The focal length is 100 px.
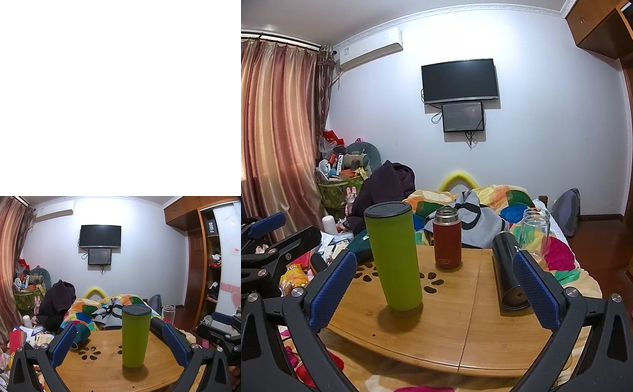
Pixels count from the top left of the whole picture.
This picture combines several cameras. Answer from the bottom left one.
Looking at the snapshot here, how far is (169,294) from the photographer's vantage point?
7.461 ft

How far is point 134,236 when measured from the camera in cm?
179.1

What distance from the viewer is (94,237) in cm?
159.5

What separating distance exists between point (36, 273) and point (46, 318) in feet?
4.047

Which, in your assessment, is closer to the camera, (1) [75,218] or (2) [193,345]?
(2) [193,345]

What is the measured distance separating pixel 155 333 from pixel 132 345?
0.270 m

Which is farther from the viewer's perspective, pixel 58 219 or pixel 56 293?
pixel 58 219

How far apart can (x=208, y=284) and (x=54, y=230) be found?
2.852m

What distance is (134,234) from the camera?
178.0cm

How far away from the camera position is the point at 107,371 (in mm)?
227

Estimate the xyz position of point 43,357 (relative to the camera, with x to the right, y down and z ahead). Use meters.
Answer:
(-0.057, 0.047, 0.049)

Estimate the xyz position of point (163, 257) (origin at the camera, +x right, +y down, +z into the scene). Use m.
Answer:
(0.939, -0.797, 2.025)

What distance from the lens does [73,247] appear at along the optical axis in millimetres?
1613

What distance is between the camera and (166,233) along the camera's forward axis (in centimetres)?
190.6

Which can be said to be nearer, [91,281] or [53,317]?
[53,317]

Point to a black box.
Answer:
(210, 227)

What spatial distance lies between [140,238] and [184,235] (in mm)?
1365

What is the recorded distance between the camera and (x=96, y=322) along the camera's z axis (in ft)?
2.218

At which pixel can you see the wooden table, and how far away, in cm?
(102,376), 20.9 cm
